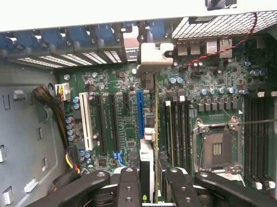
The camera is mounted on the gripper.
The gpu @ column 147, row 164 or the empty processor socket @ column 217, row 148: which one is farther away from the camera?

the empty processor socket

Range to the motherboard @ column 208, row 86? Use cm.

25.6 centimetres

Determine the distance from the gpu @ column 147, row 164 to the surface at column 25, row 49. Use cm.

13.6 centimetres

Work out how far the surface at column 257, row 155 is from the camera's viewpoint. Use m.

0.267 metres

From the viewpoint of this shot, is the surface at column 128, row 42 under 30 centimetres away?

yes

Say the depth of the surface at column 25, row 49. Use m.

0.140 metres

